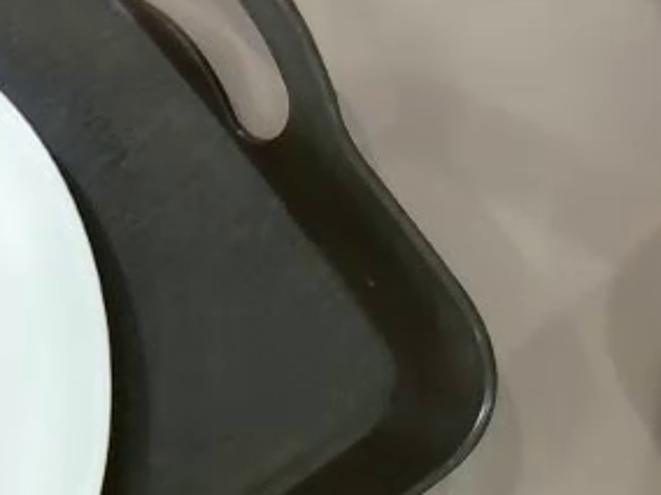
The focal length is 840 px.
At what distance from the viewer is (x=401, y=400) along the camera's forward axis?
0.23 m

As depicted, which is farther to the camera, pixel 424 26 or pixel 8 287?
pixel 424 26

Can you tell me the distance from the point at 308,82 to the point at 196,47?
5.2 centimetres

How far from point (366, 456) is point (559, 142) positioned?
116 mm

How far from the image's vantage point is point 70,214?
0.730ft

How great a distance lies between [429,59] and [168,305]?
113 mm

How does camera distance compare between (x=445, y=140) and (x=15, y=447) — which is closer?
(x=15, y=447)

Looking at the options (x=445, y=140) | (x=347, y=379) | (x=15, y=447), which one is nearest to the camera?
(x=15, y=447)

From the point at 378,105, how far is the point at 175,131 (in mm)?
63

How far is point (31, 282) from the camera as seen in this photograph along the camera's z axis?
0.22m

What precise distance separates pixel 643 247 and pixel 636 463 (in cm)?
6.6

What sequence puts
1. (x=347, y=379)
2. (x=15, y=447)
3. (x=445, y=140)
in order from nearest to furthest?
(x=15, y=447) → (x=347, y=379) → (x=445, y=140)

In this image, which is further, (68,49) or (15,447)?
(68,49)

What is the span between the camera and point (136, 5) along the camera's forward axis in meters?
0.26

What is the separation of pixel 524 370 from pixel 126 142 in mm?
137

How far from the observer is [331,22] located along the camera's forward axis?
0.27 metres

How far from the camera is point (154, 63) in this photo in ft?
0.84

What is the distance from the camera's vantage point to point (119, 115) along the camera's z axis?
25.3 centimetres

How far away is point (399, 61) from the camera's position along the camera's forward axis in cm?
26.6

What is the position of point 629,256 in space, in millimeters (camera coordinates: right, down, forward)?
(94, 1, 256)

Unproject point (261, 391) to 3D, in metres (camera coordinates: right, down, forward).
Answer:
(-0.019, 0.040, 0.235)

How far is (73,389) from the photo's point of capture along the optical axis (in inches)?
8.40

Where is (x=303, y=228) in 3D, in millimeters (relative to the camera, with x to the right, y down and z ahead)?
(-8, -5, 246)
